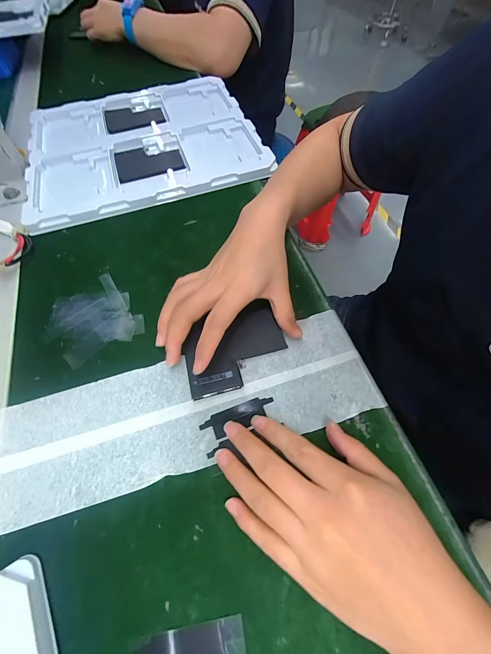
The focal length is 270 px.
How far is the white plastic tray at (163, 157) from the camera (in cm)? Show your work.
Endpoints: (22, 218), (274, 155)
True size ≈ 38.2 cm
Size in the image = √((274 - 22)² + (218 - 155)²) = 260 px
Distance from the camera = focal length · true size / size in the image = 270 · 38.2 / 260 = 39.7 cm
